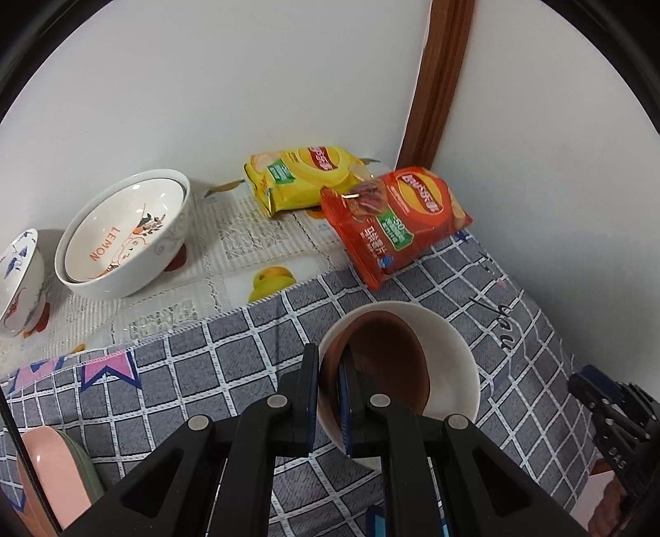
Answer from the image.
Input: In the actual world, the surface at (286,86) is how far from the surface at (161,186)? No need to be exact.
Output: 23 centimeters.
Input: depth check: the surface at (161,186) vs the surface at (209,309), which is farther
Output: The surface at (161,186).
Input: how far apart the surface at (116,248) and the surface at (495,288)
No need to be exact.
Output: 49 centimeters.
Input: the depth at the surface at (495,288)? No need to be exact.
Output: 27 centimeters.
